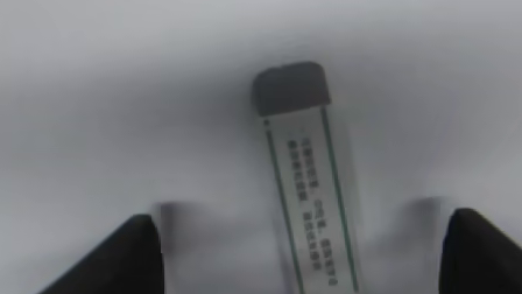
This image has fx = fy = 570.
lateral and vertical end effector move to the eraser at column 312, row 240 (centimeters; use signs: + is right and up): (0.1, 0.5)
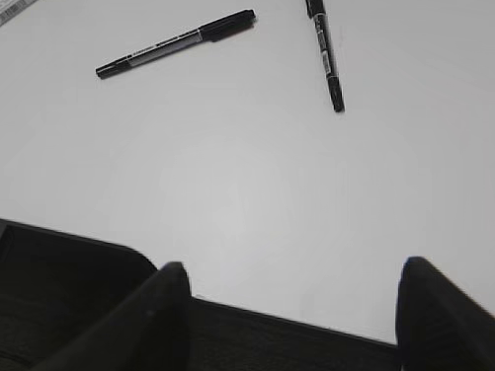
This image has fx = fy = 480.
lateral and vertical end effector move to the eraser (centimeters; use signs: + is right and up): (-24.0, 4.9)
